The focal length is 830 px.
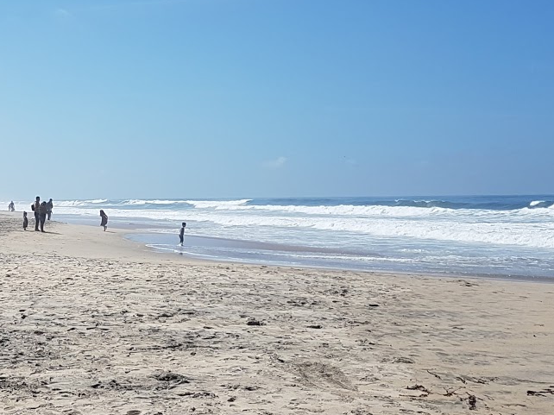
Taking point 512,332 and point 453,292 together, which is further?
point 453,292

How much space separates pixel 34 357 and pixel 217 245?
95.9ft

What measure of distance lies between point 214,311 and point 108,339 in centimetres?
316

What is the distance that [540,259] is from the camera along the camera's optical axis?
99.1ft

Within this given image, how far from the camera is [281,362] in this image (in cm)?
930

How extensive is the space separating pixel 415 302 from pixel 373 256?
1460 centimetres

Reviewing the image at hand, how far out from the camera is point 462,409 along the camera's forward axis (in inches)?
307

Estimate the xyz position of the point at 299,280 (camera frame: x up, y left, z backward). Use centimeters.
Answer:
(-162, -46, -1855)

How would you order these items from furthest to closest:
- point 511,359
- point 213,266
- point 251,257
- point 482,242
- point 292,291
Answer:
point 482,242 → point 251,257 → point 213,266 → point 292,291 → point 511,359

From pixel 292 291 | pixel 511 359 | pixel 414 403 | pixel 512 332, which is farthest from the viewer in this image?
pixel 292 291

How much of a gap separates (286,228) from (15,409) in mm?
50744

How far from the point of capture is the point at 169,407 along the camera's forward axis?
6988 millimetres

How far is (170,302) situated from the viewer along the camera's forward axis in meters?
13.7

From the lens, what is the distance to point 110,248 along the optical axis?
32621 mm

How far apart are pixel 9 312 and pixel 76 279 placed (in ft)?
17.1

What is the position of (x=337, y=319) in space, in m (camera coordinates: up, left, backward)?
(-1.73, -0.90, -13.11)

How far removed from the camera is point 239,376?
331 inches

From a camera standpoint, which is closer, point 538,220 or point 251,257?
point 251,257

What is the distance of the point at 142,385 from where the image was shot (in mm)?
7704

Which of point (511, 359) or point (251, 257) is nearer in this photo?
point (511, 359)

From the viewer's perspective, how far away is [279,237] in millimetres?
45275

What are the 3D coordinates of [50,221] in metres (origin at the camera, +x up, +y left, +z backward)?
(-1.00, 15.96, -57.22)

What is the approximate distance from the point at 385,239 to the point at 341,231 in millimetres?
8443
